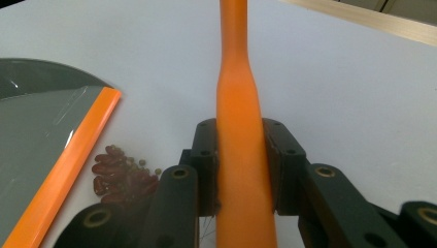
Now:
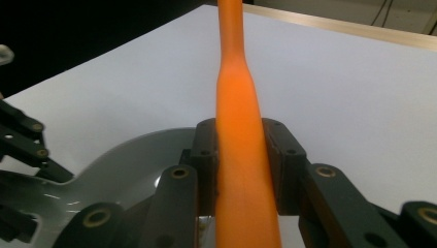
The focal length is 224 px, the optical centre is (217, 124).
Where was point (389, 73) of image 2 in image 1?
[285, 36]
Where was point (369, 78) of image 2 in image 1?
[266, 39]
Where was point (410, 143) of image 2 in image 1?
[276, 98]
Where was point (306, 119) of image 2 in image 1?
[191, 76]
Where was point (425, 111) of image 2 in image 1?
[301, 70]
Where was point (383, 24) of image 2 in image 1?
out of view
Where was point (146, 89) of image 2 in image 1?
[43, 45]
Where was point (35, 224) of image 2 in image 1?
moved
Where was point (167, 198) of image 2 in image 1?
on the gripper
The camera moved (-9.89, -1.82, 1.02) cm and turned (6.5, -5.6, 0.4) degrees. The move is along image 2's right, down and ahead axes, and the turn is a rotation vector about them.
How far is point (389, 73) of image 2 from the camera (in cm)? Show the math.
In image 1: (285, 36)
Lens distortion: small
Corrected for the turn = (285, 36) rotated by (-6.5, 5.6, -0.4) degrees = (306, 61)
Disparity in x = 306 - 389 = -83 px
Pixels from centre = 306 - 217 = 89 px
Depth = (focal length × move right - pixels from centre × move ahead) / disparity = (224 × (-9.89) - 89 × 1.02) / (-83) = (-2215.36 - 90.78) / (-83) = -2306.14 / (-83) = 27.8 cm
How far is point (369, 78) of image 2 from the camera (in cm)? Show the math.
In image 1: (266, 39)
Lens distortion: small
Corrected for the turn = (266, 39) rotated by (-6.5, 5.6, -0.4) degrees = (287, 65)
Disparity in x = 287 - 369 = -82 px
Pixels from centre = 287 - 217 = 70 px
Depth = (focal length × move right - pixels from centre × move ahead) / disparity = (224 × (-9.89) - 70 × 1.02) / (-82) = (-2215.36 - 71.4) / (-82) = -2286.76 / (-82) = 27.9 cm
